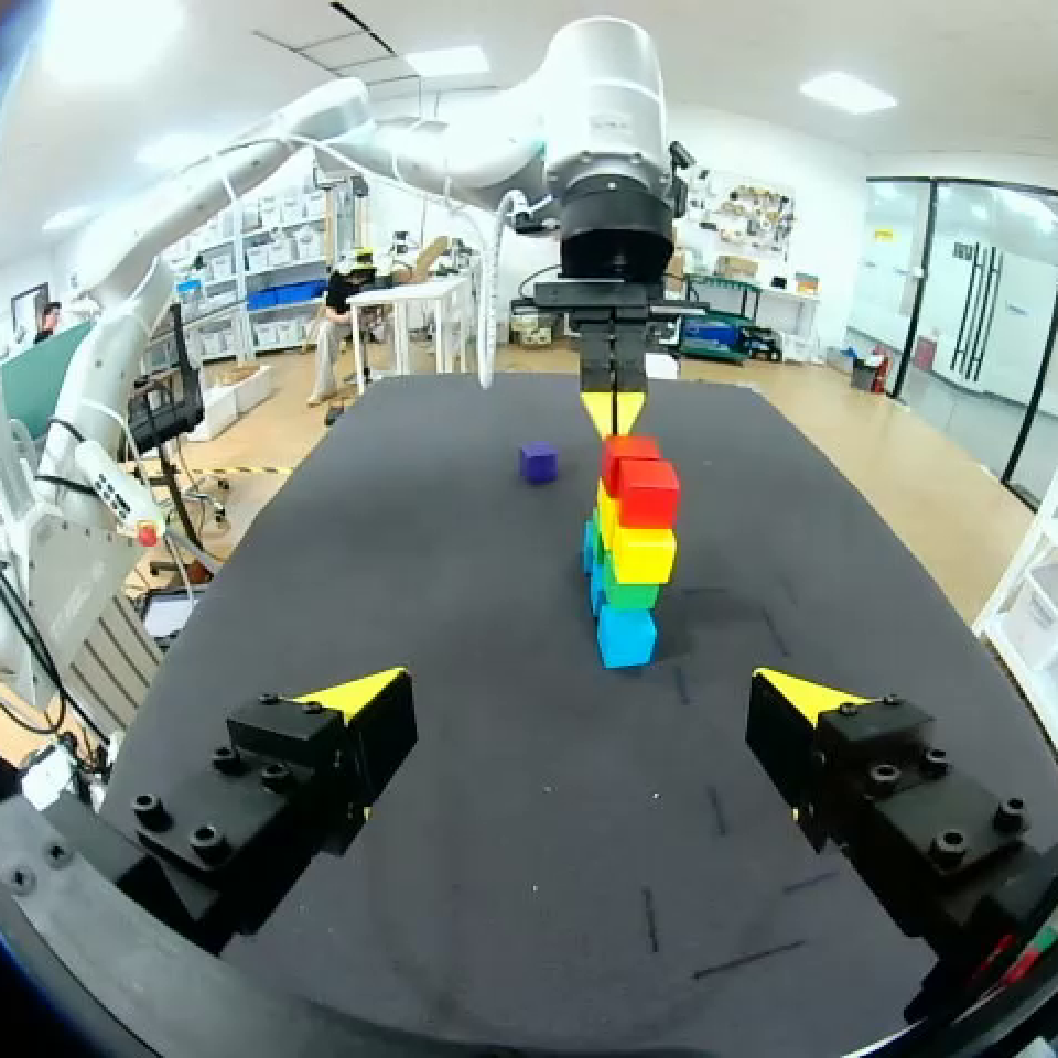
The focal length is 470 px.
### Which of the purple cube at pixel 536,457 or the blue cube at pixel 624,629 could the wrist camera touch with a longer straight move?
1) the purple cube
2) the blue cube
1

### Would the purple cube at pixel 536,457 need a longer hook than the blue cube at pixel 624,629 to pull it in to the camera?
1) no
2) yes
2

